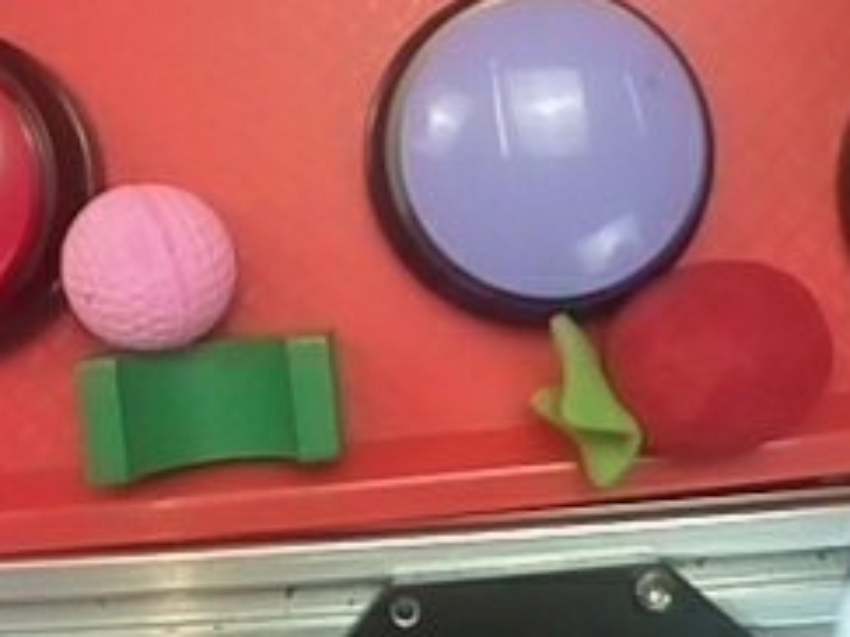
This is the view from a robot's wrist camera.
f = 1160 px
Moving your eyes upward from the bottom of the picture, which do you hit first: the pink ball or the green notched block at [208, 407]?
the green notched block

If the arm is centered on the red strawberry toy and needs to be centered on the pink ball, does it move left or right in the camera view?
left

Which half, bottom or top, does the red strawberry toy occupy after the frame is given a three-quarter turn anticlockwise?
bottom

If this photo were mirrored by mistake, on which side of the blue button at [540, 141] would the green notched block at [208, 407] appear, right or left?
right

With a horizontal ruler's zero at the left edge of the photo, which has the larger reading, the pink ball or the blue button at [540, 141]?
the blue button

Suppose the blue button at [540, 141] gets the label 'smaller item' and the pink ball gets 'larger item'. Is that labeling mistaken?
yes

